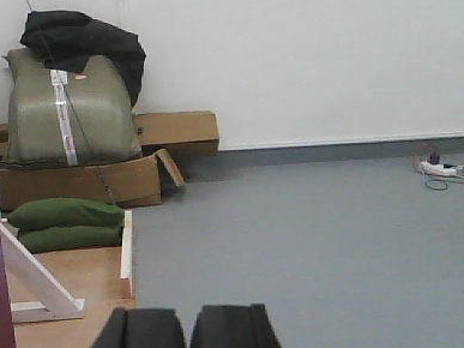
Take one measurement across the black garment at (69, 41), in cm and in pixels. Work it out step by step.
Real span ≈ 61.0 cm
Edges: (27, 23), (142, 73)
Span in pixels = √((142 - 27)² + (73 - 23)²) = 125 px
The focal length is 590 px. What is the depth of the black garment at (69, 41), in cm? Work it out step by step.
Distance = focal length × real span / span in pixels = 590 × 61.0 / 125 = 287.9 cm
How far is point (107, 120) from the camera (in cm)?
279.3
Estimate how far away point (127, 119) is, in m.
2.87
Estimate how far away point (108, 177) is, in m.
2.83
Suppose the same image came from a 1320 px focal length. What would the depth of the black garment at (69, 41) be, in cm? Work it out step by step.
Distance = focal length × real span / span in pixels = 1320 × 61.0 / 125 = 644.2 cm
